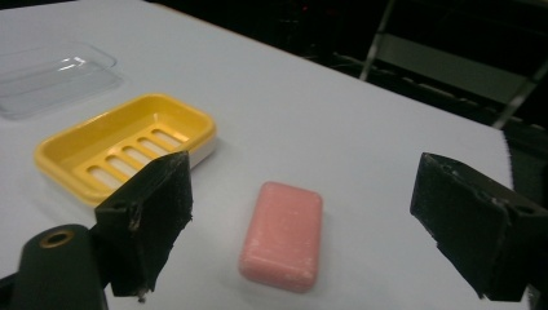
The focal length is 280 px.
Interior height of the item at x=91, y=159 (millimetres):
26
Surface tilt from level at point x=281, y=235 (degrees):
3
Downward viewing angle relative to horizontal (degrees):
41
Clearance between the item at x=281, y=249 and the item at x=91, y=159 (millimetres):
68
